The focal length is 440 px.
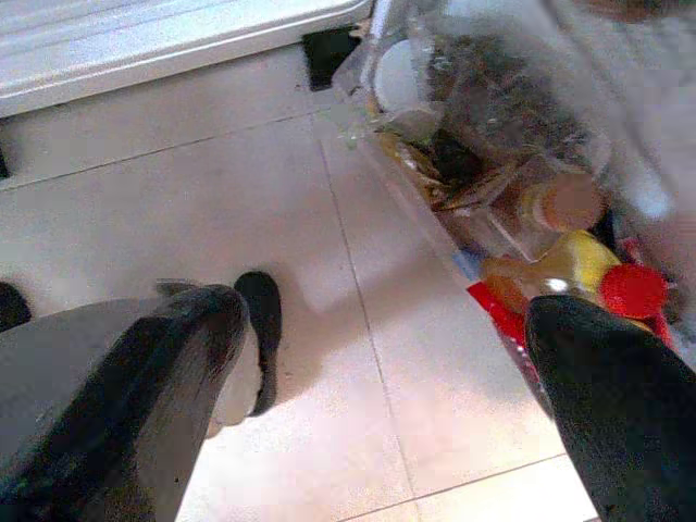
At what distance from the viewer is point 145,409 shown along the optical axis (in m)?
0.061

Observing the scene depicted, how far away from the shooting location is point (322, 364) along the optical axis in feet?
1.998

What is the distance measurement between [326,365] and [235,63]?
0.420 metres

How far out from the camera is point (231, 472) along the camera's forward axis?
62.5 cm

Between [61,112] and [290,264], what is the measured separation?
0.362 meters

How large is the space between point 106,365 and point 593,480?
0.277ft

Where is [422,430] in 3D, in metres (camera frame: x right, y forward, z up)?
(0.104, 0.611, -0.242)

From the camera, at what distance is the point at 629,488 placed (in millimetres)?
69

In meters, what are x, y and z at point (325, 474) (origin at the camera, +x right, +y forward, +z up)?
(-0.031, 0.619, -0.308)

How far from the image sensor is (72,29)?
1.475 feet

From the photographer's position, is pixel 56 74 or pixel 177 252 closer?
pixel 56 74

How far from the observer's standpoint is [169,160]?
0.591 meters

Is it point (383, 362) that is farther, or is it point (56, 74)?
point (383, 362)

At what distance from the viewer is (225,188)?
23.66 inches

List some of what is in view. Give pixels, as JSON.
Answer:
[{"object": "red cap", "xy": [633, 291]}]

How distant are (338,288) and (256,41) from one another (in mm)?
328

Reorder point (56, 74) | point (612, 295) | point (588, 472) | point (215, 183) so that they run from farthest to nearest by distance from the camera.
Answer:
1. point (215, 183)
2. point (56, 74)
3. point (612, 295)
4. point (588, 472)

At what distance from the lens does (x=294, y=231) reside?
0.602 m
